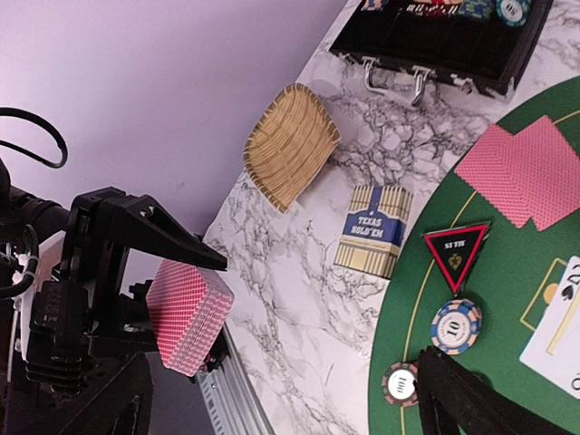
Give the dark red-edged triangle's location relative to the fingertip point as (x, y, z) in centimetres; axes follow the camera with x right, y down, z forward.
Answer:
14.5, -2.5, 14.1
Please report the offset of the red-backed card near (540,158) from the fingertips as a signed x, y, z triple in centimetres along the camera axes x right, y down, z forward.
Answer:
21.7, -10.0, 10.5
